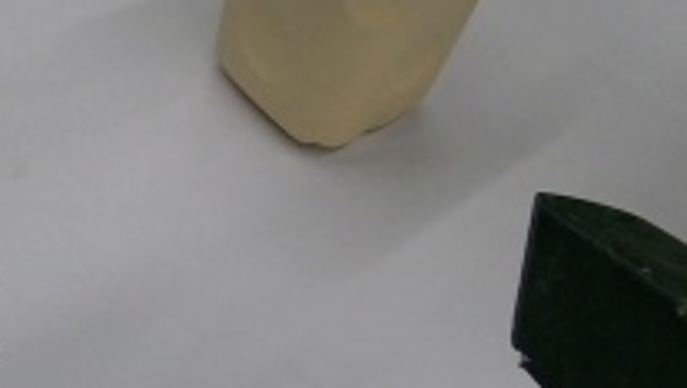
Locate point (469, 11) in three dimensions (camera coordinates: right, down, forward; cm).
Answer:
(4.8, -7.2, 30.6)

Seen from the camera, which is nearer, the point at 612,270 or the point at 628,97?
the point at 612,270

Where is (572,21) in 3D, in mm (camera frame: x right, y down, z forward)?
(125, -96, 442)

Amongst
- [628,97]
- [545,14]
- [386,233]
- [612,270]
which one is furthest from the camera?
[545,14]

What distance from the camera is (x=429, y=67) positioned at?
0.320 m

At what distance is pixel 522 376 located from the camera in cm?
28.0

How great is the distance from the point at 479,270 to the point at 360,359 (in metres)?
0.071

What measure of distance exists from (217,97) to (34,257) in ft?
0.383

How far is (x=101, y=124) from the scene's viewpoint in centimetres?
30.0

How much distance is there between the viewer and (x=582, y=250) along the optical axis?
95 millimetres

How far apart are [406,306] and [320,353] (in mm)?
42

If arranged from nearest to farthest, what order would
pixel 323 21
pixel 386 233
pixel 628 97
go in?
pixel 323 21
pixel 386 233
pixel 628 97

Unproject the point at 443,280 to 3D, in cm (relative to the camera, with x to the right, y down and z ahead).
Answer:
(3.8, 3.5, 29.8)

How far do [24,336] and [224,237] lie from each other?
86mm

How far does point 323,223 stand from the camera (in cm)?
29.9

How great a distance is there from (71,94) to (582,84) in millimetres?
261

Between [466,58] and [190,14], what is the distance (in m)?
0.144

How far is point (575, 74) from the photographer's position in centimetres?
41.0

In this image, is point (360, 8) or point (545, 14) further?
point (545, 14)

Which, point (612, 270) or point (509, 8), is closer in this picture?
point (612, 270)

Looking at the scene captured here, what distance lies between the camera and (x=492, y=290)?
0.302 metres

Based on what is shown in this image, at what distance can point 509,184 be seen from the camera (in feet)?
1.128

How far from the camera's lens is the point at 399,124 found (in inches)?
13.77
